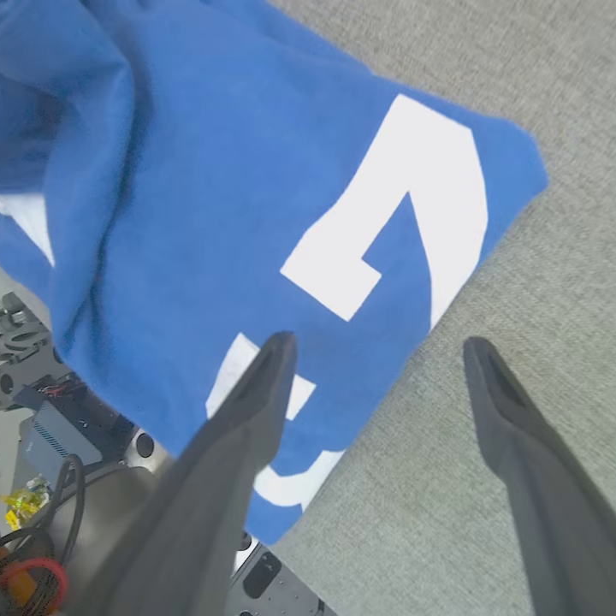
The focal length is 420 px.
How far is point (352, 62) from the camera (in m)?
0.139
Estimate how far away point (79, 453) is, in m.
0.450
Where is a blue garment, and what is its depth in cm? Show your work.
Location: (190, 125)
Edge pixels: (63, 357), (307, 30)
Size in pixels = sqrt((307 - 63)^2 + (357 - 30)^2) = 408 px
Physical size ≈ 15.2 cm
Distance from the camera = focal length * physical size / size in pixels = 420 * 15.2 / 408 = 15.6 cm
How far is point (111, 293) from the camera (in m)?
0.161
